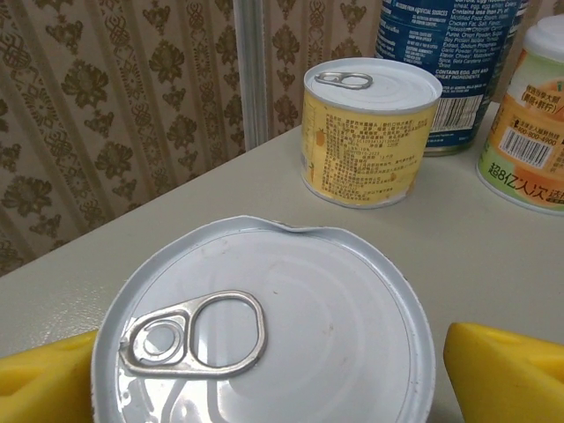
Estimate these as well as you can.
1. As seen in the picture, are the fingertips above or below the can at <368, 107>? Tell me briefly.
In the picture, the fingertips are below the can at <368, 107>.
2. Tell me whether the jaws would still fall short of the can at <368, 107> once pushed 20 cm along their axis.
no
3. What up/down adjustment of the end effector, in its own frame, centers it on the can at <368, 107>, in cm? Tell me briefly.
It's 5 cm up.
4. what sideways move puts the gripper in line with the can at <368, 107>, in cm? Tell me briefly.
Probably 4 cm right.
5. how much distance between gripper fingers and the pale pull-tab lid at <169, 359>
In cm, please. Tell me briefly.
It measures 3 cm.
